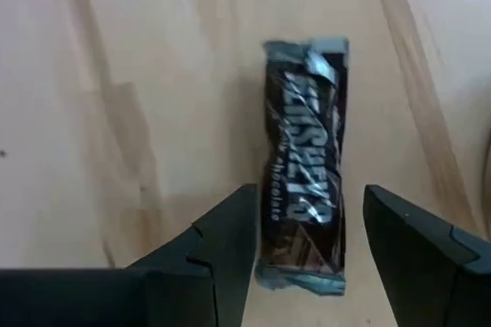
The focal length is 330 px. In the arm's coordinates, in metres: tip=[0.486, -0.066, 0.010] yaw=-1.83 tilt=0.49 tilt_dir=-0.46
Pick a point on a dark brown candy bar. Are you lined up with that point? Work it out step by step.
Dark brown candy bar: at (305, 120)
Going straight down, the gripper lands at: (320, 203)
Gap right in the picture: about -0.006 m
Gap up in the picture: about 0.026 m
Picture right, in the arm's axes = (cos(yaw), sin(yaw)) = (cos(-1.83), sin(-1.83)) = (-0.256, -0.967)
Picture up, in the arm's axes = (-sin(yaw), cos(yaw)) = (0.967, -0.256)
Move = gap right * picture right + gap up * picture up = -0.006 * (-0.256, -0.967) + 0.026 * (0.967, -0.256) = (0.027, -0.001) m
Target = tip + move = (0.486, -0.066) + (0.027, -0.001) = (0.513, -0.067) m
Distance to move = sqrt(0.027^2 + (-0.001)^2) = 0.027 m
Lined up (within 0.02 m)? 0.027 >= 0.02, so no
